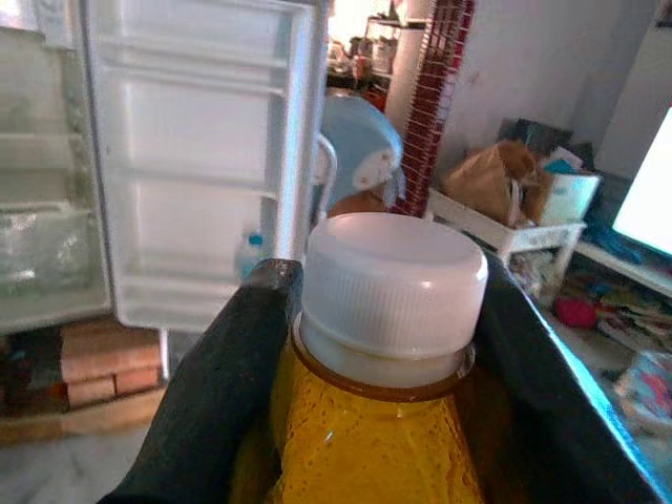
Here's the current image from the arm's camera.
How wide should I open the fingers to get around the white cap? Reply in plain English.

The width across the white cap works out to 2.7 centimeters.

